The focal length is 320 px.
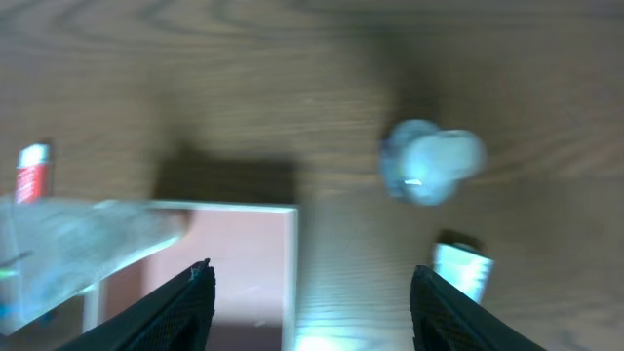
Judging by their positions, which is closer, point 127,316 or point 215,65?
point 127,316

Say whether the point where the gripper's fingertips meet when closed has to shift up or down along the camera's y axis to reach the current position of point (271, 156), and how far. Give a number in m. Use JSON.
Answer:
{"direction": "up", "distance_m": 0.057}

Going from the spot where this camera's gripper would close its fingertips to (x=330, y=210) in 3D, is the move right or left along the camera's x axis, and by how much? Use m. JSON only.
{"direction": "right", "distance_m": 0.026}

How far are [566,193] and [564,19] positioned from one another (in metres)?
0.219

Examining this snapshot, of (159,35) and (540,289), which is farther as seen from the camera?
(159,35)

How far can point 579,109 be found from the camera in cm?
38.8

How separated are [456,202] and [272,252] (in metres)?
0.234

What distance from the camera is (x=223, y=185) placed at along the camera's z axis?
0.396 meters

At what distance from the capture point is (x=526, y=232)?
0.381 m

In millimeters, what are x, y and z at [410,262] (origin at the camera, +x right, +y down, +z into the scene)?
(124, 108, 384)

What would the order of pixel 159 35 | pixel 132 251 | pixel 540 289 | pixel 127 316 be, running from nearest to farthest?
1. pixel 127 316
2. pixel 132 251
3. pixel 540 289
4. pixel 159 35

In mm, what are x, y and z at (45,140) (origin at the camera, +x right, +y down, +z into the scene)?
(-343, -43, 407)

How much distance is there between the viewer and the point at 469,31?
39.8 cm

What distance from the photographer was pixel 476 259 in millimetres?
352

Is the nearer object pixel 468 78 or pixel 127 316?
pixel 127 316

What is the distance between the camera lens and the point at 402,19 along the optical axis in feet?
1.319

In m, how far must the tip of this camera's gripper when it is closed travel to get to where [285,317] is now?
0.321

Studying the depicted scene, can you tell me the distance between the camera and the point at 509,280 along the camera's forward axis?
379 mm

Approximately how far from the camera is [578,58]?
392mm

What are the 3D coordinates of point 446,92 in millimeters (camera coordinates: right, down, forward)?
(172, -103, 395)

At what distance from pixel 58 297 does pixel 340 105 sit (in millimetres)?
326

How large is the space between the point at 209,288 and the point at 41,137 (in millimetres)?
454

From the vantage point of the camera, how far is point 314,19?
1.330ft

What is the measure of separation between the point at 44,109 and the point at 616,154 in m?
0.725

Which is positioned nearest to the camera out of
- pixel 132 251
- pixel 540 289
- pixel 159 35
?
pixel 132 251

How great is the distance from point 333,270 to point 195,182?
0.204 metres

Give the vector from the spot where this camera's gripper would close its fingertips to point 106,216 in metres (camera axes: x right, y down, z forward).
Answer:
(-0.164, 0.000, 0.159)
